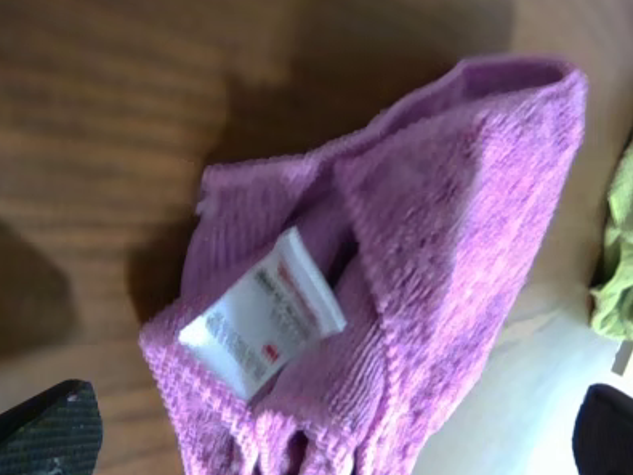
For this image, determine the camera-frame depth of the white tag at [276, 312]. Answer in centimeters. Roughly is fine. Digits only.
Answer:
11
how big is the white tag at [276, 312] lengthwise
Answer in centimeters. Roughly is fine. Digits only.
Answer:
3
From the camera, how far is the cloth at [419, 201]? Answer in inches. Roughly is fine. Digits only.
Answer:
4
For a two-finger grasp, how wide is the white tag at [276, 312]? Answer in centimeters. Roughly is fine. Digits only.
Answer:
2
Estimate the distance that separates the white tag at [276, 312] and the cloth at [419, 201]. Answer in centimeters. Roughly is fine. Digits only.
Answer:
4
